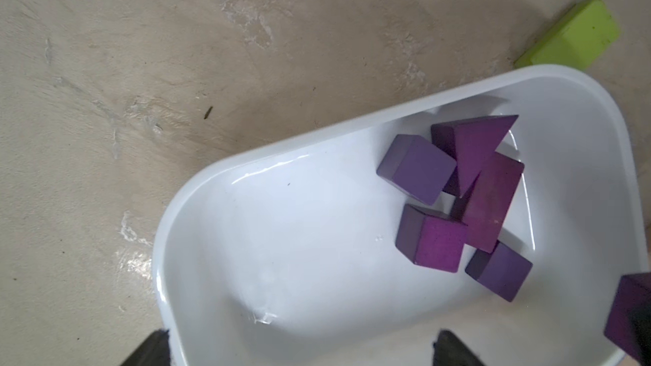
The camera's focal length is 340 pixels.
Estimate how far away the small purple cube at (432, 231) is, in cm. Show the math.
Real size ≈ 3.2 cm
Opposite edges: (424, 266), (437, 211)
Apparent size = √((437 - 424)² + (266 - 211)²) = 57 px
Depth = focal length · real size / apparent size = 340 · 3.2 / 57 = 19.1 cm
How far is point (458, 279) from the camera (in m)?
0.24
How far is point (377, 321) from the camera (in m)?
0.23
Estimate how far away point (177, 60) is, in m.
0.21
